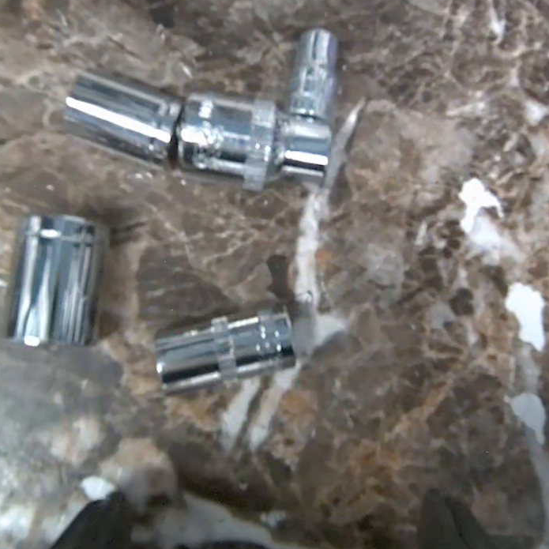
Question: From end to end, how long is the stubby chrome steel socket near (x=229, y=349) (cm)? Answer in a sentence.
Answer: I make the stubby chrome steel socket near (x=229, y=349) about 2.7 cm.

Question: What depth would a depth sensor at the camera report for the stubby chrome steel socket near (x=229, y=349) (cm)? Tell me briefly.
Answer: Close to 10.3 cm.

